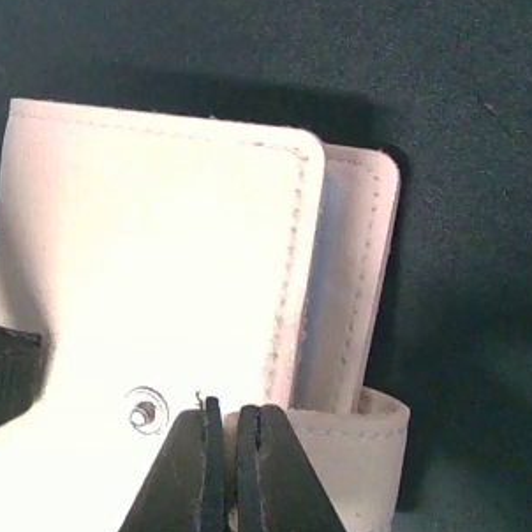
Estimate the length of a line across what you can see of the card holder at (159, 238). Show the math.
Real span ≈ 6.5 cm
Edge pixels: (47, 364), (394, 400)
Span in the image = √((394 - 47)² + (400 - 364)²) = 349 px
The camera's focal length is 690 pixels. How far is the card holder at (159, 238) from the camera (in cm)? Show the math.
Depth = focal length × real span / span in the image = 690 × 6.5 / 349 = 12.9 cm
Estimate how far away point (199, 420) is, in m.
0.09
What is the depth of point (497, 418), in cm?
11.3
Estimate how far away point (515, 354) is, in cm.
11.1
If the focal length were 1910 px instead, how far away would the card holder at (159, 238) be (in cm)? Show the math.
Depth = focal length × real span / span in the image = 1910 × 6.5 / 349 = 35.6 cm
